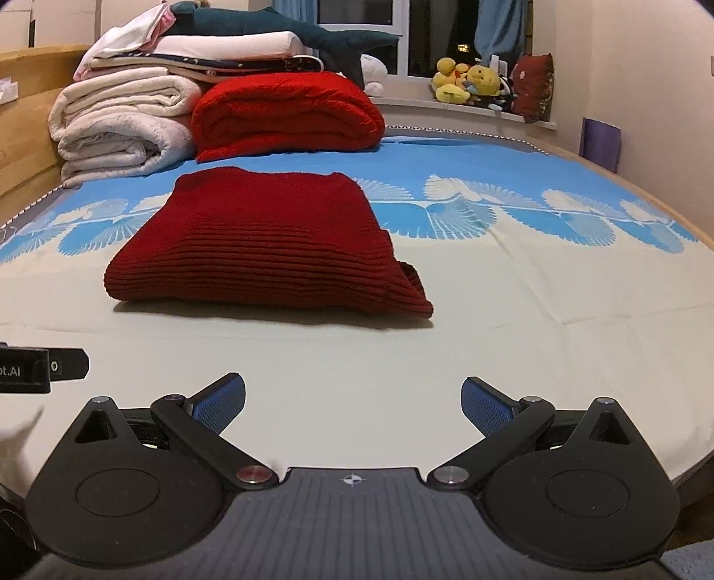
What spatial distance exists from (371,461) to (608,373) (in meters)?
0.226

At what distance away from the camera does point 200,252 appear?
268 mm

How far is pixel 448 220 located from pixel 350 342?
30.4 centimetres

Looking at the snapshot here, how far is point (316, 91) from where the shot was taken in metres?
0.752

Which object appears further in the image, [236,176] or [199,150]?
[199,150]

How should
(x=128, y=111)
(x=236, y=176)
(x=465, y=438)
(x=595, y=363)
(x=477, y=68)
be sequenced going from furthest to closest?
(x=477, y=68) → (x=128, y=111) → (x=236, y=176) → (x=595, y=363) → (x=465, y=438)

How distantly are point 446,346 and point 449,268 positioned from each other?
0.420ft

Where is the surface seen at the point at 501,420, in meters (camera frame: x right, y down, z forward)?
(0.047, 0.038, 0.093)

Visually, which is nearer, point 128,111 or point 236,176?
point 236,176

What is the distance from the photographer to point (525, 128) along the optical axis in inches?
50.36

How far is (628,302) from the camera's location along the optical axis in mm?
317

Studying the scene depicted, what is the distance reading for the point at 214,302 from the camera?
31.1 centimetres

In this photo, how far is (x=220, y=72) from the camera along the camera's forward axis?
776mm

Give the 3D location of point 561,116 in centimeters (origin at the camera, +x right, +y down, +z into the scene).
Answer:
(98.6, -87.2, 117.8)

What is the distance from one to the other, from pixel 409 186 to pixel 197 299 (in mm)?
470

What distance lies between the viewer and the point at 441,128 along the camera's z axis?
1.271 m

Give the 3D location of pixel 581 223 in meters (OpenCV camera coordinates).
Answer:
(0.439, -0.148, 0.522)

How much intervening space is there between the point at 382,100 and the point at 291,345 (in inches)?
50.50

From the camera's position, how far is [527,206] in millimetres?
570

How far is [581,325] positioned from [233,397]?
32.9 centimetres

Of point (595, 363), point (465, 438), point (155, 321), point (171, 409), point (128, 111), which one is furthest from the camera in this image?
point (128, 111)

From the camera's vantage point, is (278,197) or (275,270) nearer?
(275,270)

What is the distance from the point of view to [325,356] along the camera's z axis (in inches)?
10.17
